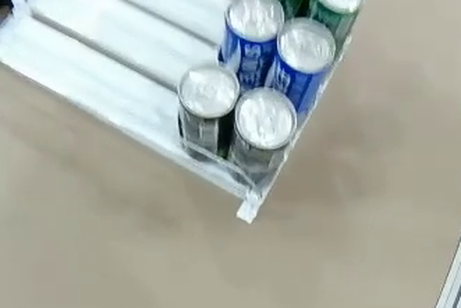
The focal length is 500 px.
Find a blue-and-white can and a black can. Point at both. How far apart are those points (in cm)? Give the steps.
Blue-and-white can: pixel (307, 46), depth ≈ 42.3 cm
Black can: pixel (208, 88), depth ≈ 42.1 cm
Gap across the image ≈ 9.3 cm
Depth gap = 42.3 - 42.1 = 0.2 cm
Distance = √(gap across the image² + depth gap²) = √(9.3² + 0.2²) = 9.3 cm
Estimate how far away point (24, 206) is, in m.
0.501
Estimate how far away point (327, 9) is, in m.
0.445
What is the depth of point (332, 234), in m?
0.523
